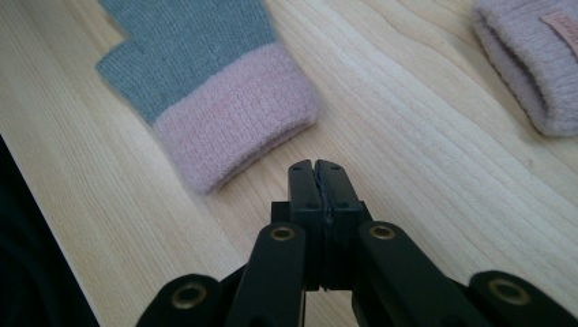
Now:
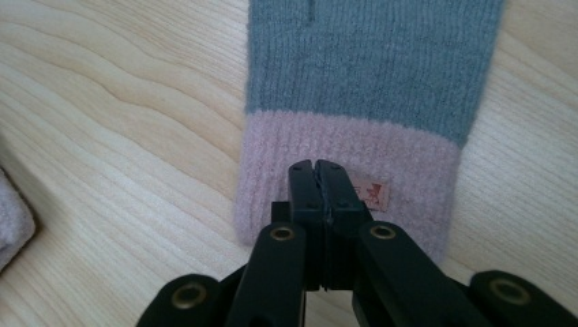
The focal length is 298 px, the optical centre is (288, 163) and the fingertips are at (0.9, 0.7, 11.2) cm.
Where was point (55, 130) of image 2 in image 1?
[333, 43]
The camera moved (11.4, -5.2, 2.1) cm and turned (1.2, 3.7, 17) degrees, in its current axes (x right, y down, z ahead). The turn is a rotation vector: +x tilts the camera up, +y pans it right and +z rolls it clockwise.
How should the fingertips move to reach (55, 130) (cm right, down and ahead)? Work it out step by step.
Match in image 1: (333, 43)
Lens distortion: small
Without the rotation = (333, 43) rotated by (-1.2, -3.7, -17) degrees = (278, 46)
Parallax in x = 278 - 55 = 223 px
Pixels from centre = 278 - 288 = -10 px
Depth = (focal length × move right - pixels from centre × move ahead) / parallax = (298 × 11.4 - (-10) × 2.1) / 223 = (3397.2 - (-21)) / 223 = 3418.2 / 223 = 15.3 cm
Right of the camera = (x - centre x) × depth / focal length = (55 - 288) × 15.3 / 298 = -12.0 cm
Down from the camera = (y - centre y) × depth / focal length = (130 - 163) × 15.3 / 298 = -1.7 cm
From the fingertips = (right, down, depth) - fingertips = (-12.0, -1.7, 15.3) - (0.9, 0.7, 11.2) = (-12.9, -2.4, 4.1) cm
Between the fingers? no
